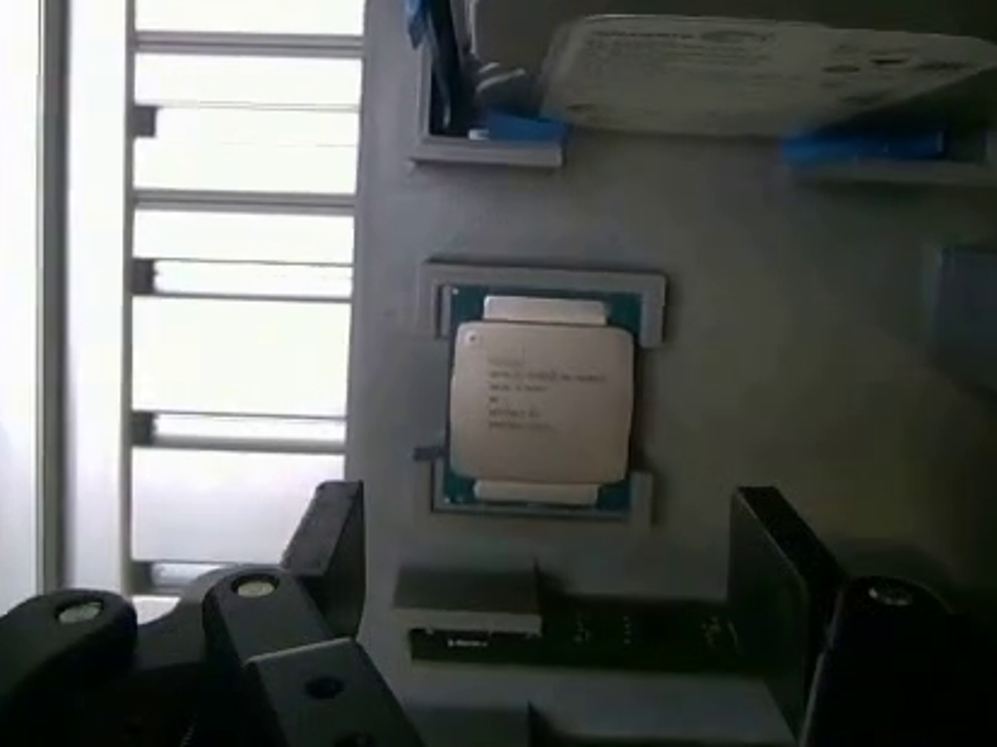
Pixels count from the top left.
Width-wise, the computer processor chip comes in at 4.2 centimetres.
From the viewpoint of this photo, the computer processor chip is 22.1 centimetres away.
